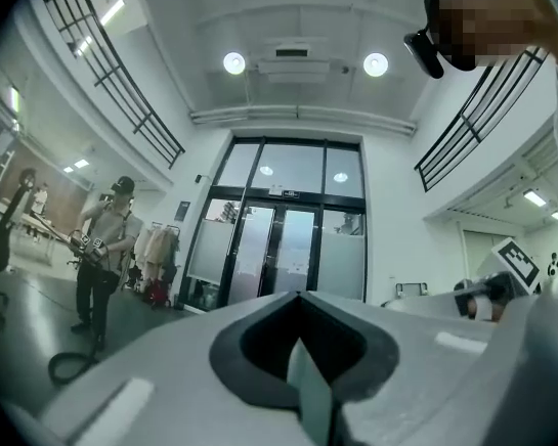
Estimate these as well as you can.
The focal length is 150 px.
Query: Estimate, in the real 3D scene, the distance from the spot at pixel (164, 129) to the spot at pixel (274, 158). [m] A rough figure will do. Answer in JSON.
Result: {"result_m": 2.7}
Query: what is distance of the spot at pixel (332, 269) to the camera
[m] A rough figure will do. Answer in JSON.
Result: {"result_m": 2.4}
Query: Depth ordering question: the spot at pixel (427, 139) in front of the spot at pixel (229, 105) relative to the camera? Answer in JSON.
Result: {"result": true}
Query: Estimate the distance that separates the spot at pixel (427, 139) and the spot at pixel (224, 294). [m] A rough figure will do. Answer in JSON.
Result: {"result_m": 5.0}
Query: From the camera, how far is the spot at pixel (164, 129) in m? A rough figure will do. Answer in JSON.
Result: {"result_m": 2.7}
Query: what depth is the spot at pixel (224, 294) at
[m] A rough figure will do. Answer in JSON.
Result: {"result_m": 2.6}
